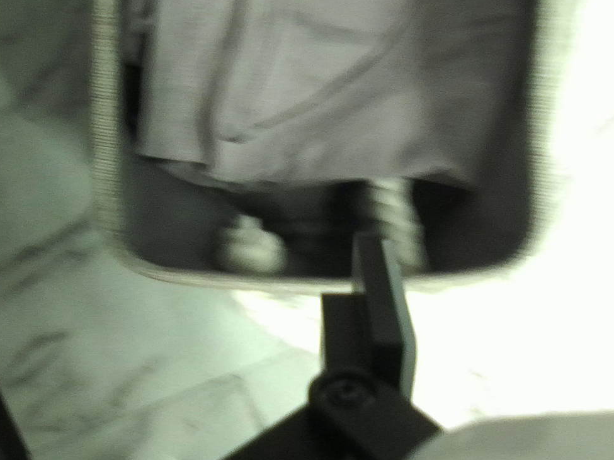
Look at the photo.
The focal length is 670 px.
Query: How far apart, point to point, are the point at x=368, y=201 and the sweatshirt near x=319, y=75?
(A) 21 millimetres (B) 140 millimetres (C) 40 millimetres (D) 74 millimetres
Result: (D) 74 millimetres
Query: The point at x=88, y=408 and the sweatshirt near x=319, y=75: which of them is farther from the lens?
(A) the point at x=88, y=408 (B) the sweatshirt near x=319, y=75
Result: (A) the point at x=88, y=408
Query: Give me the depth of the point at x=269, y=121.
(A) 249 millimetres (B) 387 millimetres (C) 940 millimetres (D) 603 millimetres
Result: (B) 387 millimetres
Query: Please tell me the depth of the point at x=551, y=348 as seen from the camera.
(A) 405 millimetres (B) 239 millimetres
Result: (A) 405 millimetres
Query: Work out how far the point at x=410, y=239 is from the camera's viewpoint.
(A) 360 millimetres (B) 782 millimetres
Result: (A) 360 millimetres
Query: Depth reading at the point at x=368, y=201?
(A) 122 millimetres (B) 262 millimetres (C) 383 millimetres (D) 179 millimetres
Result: (C) 383 millimetres
